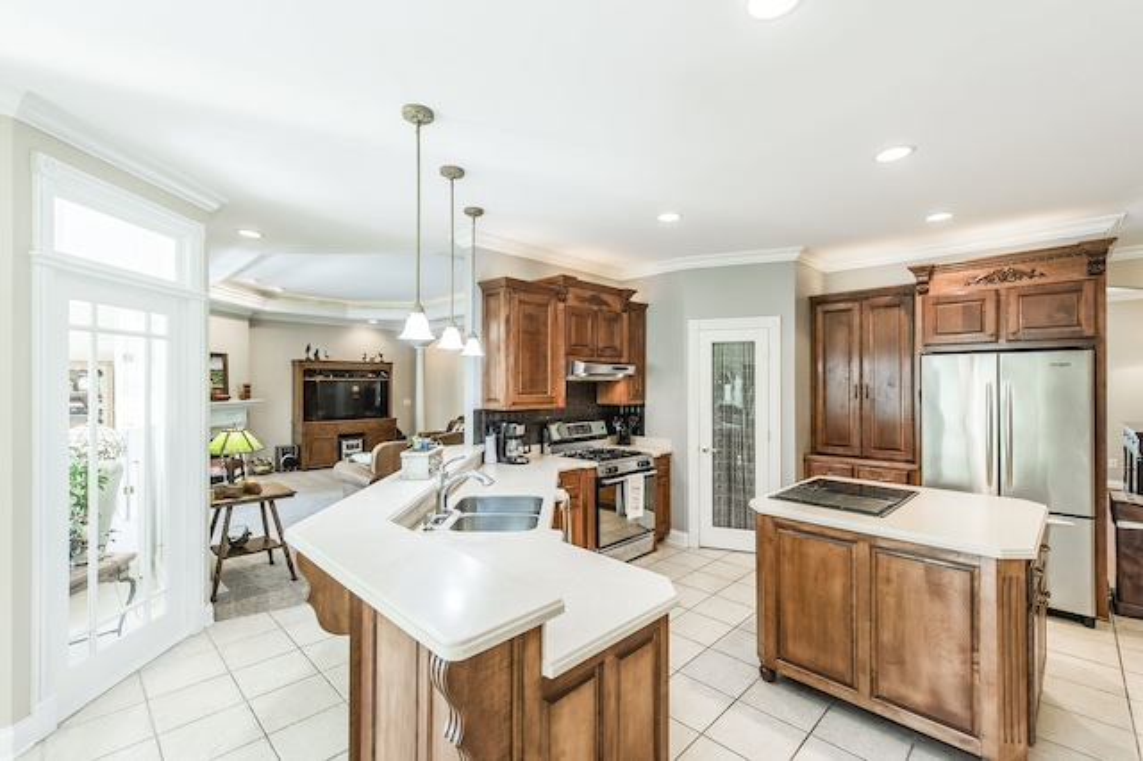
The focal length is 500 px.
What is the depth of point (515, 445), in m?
4.00
